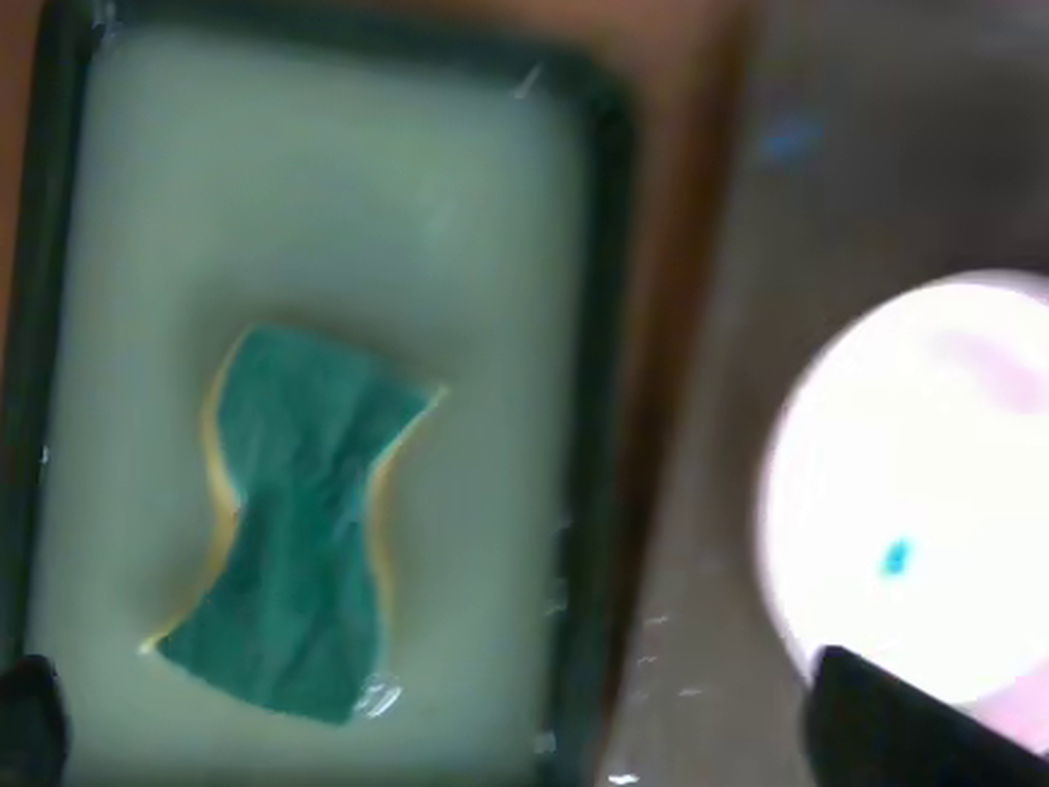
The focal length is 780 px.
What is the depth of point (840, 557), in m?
0.312
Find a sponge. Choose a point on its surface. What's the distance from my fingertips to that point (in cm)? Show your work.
Where the fingertips would meet: pixel (430, 694), depth ≈ 9.5 cm
Sponge: pixel (299, 518), depth ≈ 24.7 cm
Forward = object depth - fingertip depth = 24.7 - 9.5 = 15.2 cm
Right of the fingertips ≈ -4.3 cm
Down from the fingertips ≈ -0.2 cm
Total distance = √(forward² + right² + down²) = √(15.2² + (-4.3)² + (-0.2)²) = 15.8 cm
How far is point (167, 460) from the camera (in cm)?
26.1
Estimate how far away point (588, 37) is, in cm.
30.1
